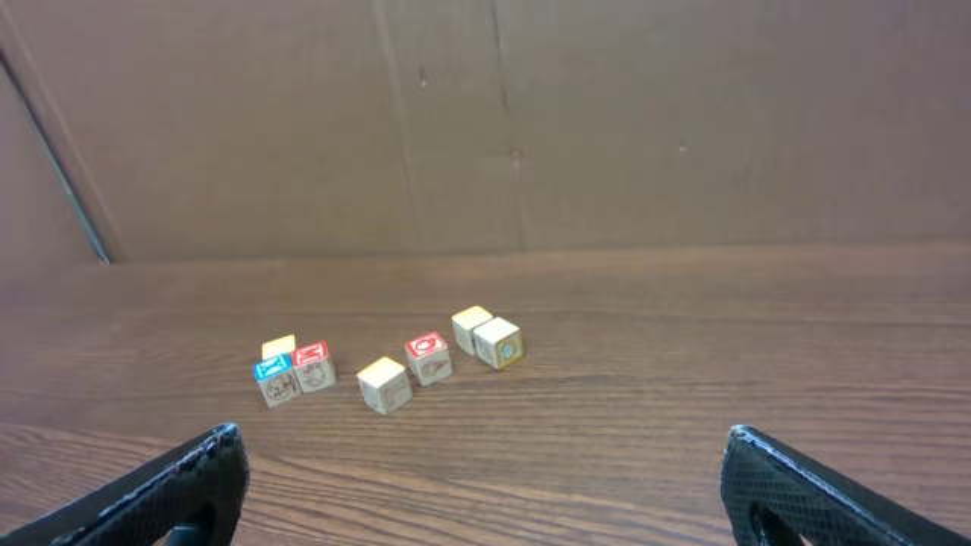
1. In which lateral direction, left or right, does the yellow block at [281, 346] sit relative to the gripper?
left
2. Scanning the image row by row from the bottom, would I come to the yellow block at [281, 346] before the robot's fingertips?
no
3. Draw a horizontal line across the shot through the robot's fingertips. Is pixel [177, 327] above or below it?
above
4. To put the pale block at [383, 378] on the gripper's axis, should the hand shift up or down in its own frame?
down
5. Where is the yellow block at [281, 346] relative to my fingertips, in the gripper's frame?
19.1 cm to the left, then 18.6 cm down, then 32.0 cm forward
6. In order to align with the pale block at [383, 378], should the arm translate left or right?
left
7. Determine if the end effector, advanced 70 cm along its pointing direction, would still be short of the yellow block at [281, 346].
no
